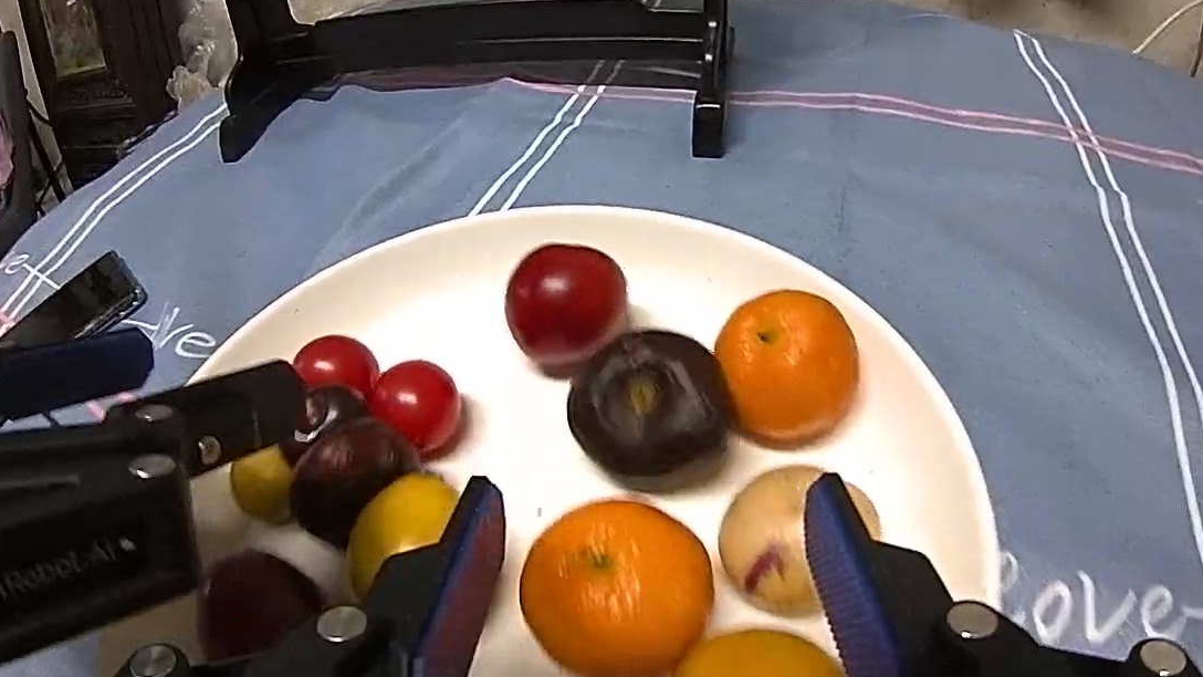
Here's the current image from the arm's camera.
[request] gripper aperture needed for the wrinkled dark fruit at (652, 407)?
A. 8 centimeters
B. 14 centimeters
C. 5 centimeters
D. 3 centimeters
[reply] C
